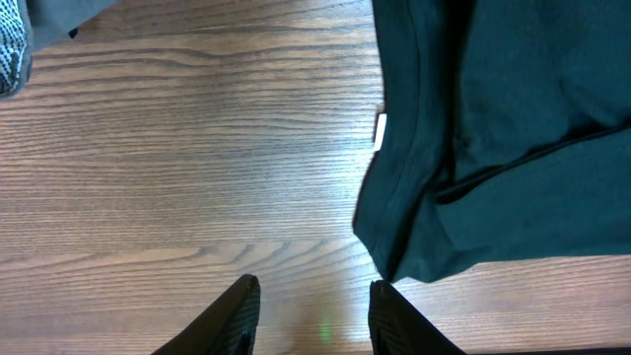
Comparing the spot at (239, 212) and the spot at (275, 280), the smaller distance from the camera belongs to the spot at (239, 212).
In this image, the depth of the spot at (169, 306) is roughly 31cm.
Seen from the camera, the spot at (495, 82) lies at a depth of 19cm.
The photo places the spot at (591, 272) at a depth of 29cm.
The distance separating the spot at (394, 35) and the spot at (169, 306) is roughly 31cm.
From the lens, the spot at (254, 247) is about 27cm away.
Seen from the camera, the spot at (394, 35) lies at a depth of 17cm.
